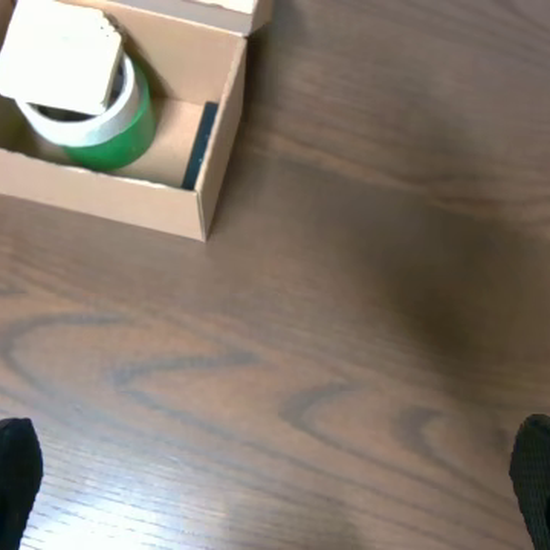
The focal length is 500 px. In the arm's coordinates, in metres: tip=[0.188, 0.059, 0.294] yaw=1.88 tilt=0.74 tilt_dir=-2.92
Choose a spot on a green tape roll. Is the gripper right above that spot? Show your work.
Green tape roll: at (110, 155)
Where the gripper would land: (241, 437)
Offset right in the image ≈ -0.115 m
Offset up in the image ≈ 0.218 m
Image right, in the arm's axes = (cos(yaw), sin(yaw)) = (cos(1.88), sin(1.88)) = (-0.304, 0.953)
Image up, in the arm's axes = (-sin(yaw), cos(yaw)) = (-0.953, -0.304)
Move = offset right × image right + offset up × image up = -0.115 × (-0.304, 0.953) + 0.218 × (-0.953, -0.304) = (-0.173, -0.176) m
Goal = tip + move = (0.188, 0.059) + (-0.173, -0.176) = (0.015, -0.117) m
Distance to move = √((-0.173)² + (-0.176)²) = 0.247 m
Lined up (within 0.02 m)? 0.247 ≥ 0.02, so no
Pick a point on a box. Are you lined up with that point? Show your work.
Box: at (188, 35)
Where the gripper would land: (241, 437)
Offset right in the image ≈ -0.051 m
Offset up in the image ≈ 0.293 m
Image right, in the arm's axes = (cos(yaw), sin(yaw)) = (cos(1.88), sin(1.88)) = (-0.304, 0.953)
Image up, in the arm's axes = (-sin(yaw), cos(yaw)) = (-0.953, -0.304)
Move = offset right × image right + offset up × image up = -0.051 × (-0.304, 0.953) + 0.293 × (-0.953, -0.304) = (-0.264, -0.138) m
Goal = tip + move = (0.188, 0.059) + (-0.264, -0.138) = (-0.076, -0.079) m
Distance to move = √((-0.264)² + (-0.138)²) = 0.298 m
Lined up (within 0.02 m)? 0.298 ≥ 0.02, so no
